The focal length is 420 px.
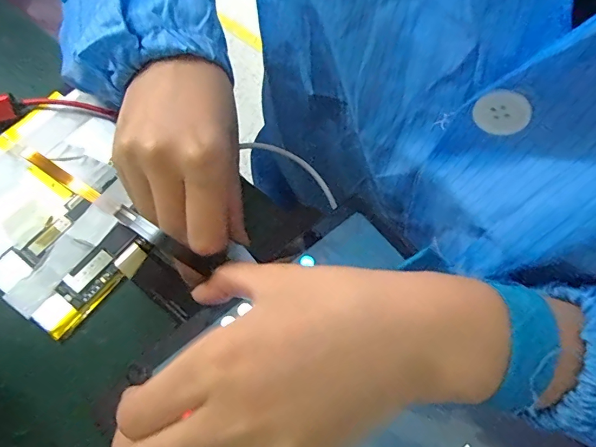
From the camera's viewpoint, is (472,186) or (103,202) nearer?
(472,186)

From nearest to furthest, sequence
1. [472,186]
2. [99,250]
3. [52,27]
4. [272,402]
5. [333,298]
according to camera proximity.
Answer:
[272,402] < [333,298] < [472,186] < [99,250] < [52,27]

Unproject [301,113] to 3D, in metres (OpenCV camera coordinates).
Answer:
(0.002, -0.069, 0.264)

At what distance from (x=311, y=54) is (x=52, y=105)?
172 mm

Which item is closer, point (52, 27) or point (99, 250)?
point (99, 250)

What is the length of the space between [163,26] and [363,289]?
6.20 inches

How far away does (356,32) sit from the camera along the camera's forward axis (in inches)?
7.59

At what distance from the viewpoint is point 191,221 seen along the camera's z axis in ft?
0.600

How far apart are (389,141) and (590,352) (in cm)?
12.3

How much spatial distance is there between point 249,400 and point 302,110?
0.590 feet

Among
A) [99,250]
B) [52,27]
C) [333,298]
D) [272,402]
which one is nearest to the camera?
[272,402]

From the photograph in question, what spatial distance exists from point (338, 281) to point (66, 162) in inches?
7.52

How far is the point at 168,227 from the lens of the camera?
193mm

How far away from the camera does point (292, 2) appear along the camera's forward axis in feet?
0.732

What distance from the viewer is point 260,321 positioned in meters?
0.155

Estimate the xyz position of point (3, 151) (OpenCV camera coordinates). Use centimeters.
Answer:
(-18.4, -4.5, 25.5)

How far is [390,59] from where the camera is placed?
0.192 metres

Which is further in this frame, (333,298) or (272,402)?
(333,298)

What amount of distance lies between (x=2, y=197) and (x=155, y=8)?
5.66 inches

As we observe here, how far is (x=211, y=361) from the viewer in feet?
0.470

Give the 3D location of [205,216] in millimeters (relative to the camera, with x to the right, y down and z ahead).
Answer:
(-41, -3, 183)

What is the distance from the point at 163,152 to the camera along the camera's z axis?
175mm

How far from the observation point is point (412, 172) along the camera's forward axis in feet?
0.711
